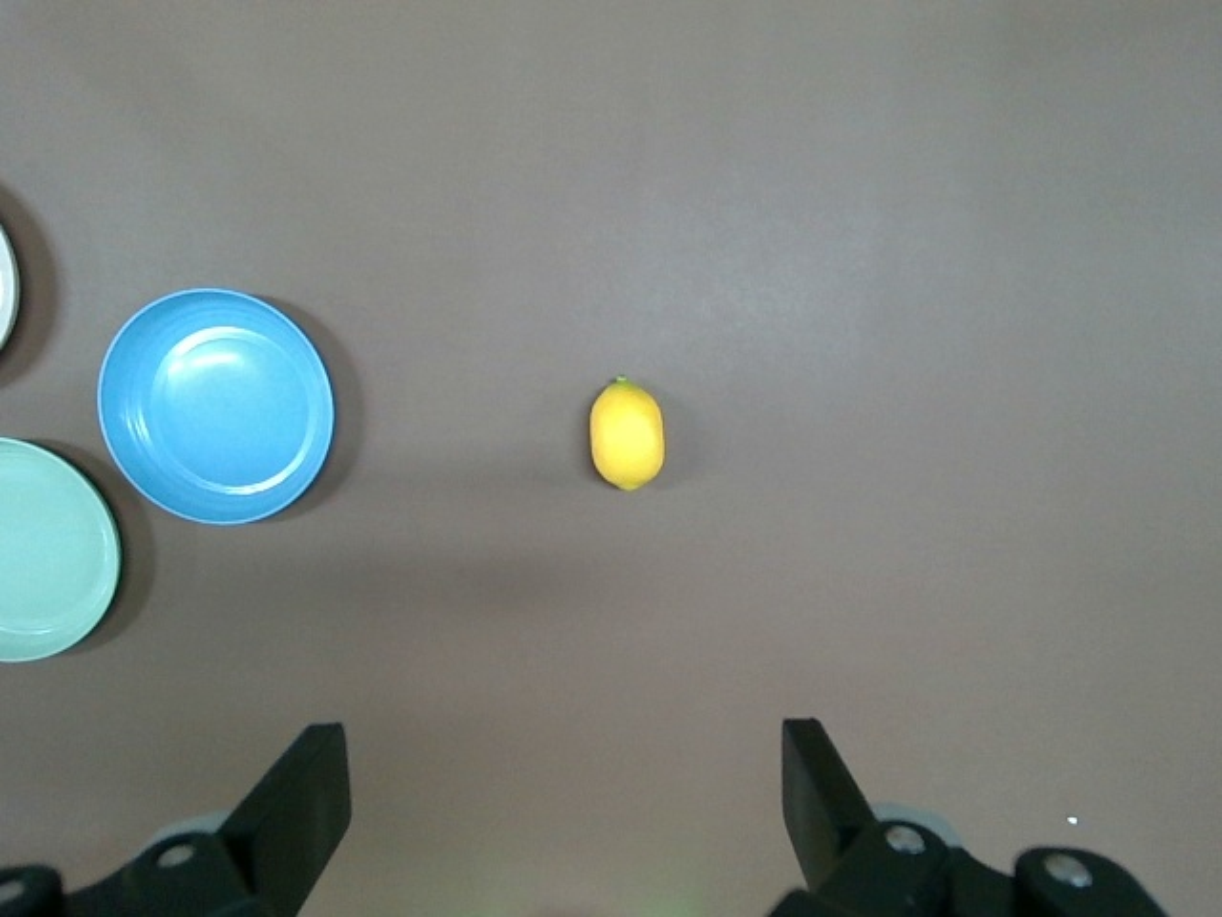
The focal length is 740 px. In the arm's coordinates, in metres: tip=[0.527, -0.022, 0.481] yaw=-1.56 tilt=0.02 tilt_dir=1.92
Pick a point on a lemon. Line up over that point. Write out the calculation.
Lemon: pixel (625, 415)
Spot straight below the gripper: (609, 468)
Offset right in the image: about 0.014 m
Offset up in the image: about 0.043 m
Image right, in the arm's axes = (cos(yaw), sin(yaw)) = (cos(-1.56), sin(-1.56)) = (0.011, -1.000)
Image up, in the arm's axes = (-sin(yaw), cos(yaw)) = (1.000, 0.011)
Move = offset right * image right + offset up * image up = 0.014 * (0.011, -1.000) + 0.043 * (1.000, 0.011) = (0.043, -0.014) m
Goal = tip + move = (0.527, -0.022) + (0.043, -0.014) = (0.570, -0.036) m
Length of the move = sqrt(0.043^2 + (-0.014)^2) = 0.045 m
Lined up already (within 0.02 m)? 0.045 >= 0.02, so no
